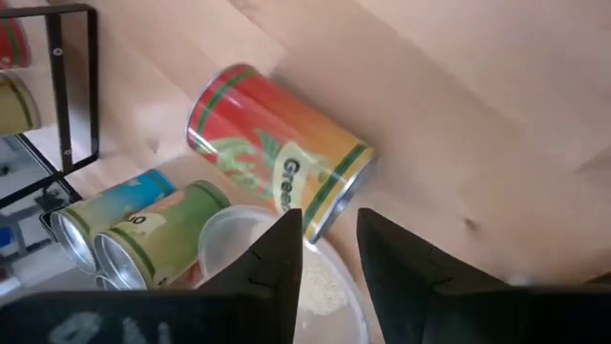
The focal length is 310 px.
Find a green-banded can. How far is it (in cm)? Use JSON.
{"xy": [145, 248], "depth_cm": 23.3}
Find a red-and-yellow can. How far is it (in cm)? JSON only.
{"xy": [13, 42], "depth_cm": 27.7}
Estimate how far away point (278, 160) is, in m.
0.16
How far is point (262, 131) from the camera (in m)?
0.16
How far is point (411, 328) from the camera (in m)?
0.07
